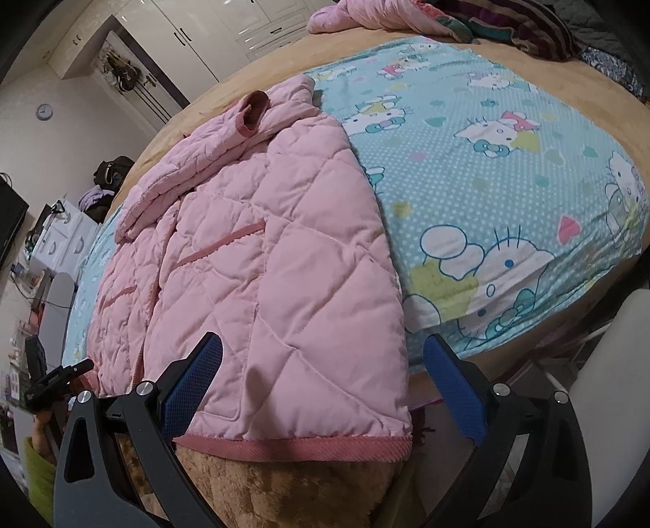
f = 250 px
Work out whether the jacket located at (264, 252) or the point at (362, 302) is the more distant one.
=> Looks like the jacket located at (264, 252).
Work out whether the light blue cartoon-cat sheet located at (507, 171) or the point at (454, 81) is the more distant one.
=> Looks like the point at (454, 81).
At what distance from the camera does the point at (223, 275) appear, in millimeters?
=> It's 191 mm away.
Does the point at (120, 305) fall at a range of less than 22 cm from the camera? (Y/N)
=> N
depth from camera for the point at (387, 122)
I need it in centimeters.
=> 26.6 cm, roughly.
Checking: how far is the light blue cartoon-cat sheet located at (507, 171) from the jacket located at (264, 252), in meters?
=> Best guess: 0.224 m.
